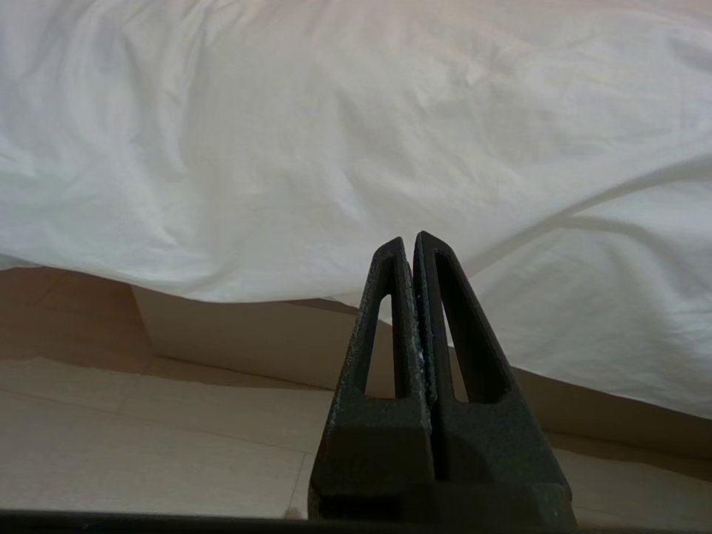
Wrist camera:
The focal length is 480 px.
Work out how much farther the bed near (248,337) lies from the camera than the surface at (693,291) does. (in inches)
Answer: 15.4in
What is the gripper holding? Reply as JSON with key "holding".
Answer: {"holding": null}
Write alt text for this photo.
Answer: A black robot gripper in front of white fabric draped above a pale wood-look floor.
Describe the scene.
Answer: A dark gripper with two closed, tapered fingers points toward a large white cloth, which looks like bedding. The cloth hangs over a plain brownish base that stands on a light wood-look floor.
